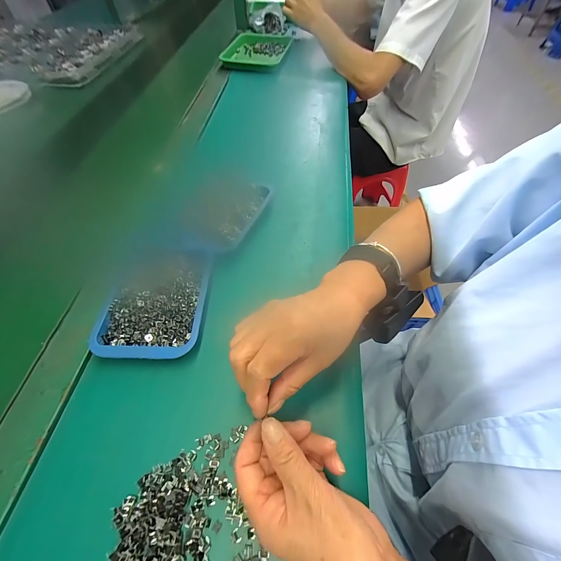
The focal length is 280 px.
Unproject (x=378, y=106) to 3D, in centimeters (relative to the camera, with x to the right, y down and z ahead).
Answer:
(34.0, -60.5, 95.8)

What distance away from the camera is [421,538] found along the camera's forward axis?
0.967 ft

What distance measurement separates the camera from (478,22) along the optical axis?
28.41 inches

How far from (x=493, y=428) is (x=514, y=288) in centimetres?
10.1

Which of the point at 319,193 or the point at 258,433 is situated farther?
the point at 319,193

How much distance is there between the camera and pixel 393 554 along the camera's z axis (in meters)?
0.18

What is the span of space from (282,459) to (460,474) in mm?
130

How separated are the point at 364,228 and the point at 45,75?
42.18 inches

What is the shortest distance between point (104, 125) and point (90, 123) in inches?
1.27

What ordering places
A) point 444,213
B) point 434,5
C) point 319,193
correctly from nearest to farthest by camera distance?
point 444,213
point 319,193
point 434,5

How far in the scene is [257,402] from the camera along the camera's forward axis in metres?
0.20

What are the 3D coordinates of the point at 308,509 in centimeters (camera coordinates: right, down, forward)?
(1.8, 14.4, 17.3)

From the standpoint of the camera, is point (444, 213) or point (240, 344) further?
point (444, 213)

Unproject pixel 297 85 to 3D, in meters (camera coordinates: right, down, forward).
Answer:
(0.047, -0.534, 0.755)

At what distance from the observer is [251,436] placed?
0.707ft

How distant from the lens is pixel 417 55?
676 mm

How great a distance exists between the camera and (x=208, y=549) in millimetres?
220

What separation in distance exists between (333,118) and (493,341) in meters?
0.54

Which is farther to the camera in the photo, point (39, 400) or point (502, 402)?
point (39, 400)

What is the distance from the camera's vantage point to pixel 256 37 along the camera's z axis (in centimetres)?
86.2

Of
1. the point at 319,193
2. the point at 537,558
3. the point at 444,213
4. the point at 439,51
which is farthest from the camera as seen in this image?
the point at 439,51

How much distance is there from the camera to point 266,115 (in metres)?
0.85

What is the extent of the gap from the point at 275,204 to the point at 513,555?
437 mm
